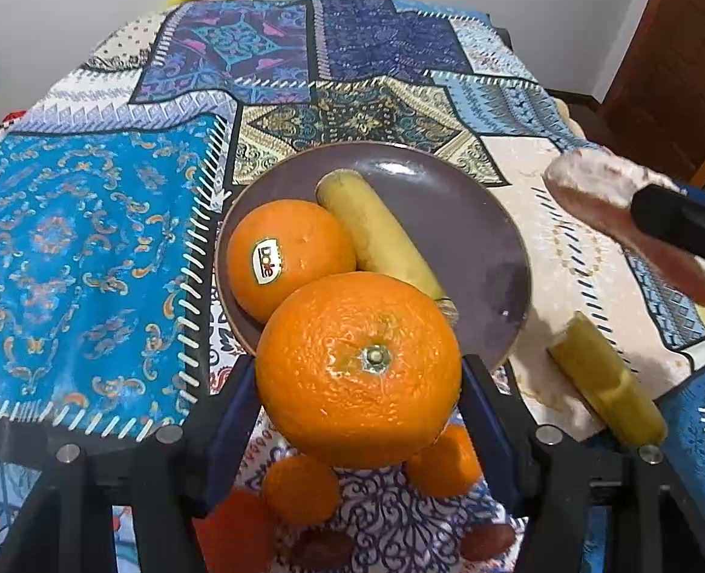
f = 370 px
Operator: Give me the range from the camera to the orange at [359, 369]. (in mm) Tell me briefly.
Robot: From the lens, the orange at [359, 369] is about 91 mm away.
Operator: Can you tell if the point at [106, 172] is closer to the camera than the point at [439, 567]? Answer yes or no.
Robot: No
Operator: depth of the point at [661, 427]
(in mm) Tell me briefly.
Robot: The point at [661, 427] is at a depth of 157 mm.
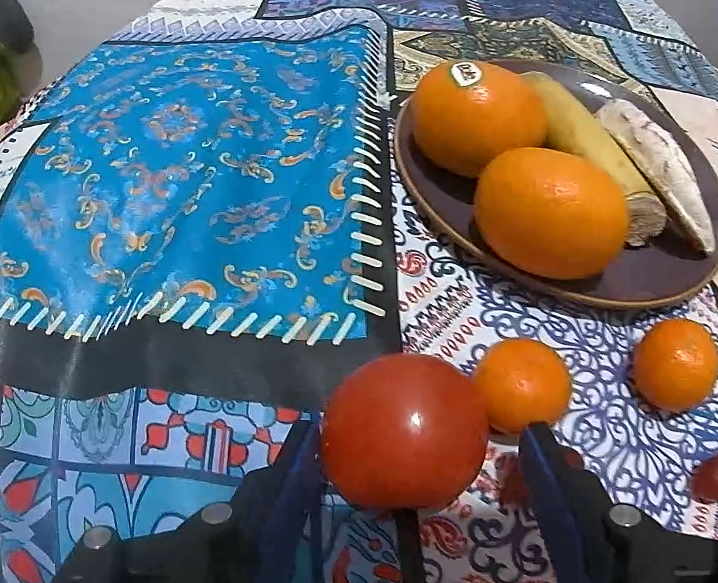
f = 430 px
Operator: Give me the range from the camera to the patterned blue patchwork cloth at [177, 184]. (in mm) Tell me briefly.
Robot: From the lens, the patterned blue patchwork cloth at [177, 184] is about 201 mm away.
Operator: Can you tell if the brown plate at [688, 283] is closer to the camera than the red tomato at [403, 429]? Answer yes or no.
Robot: No
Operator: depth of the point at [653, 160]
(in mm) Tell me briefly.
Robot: The point at [653, 160] is at a depth of 162 mm.
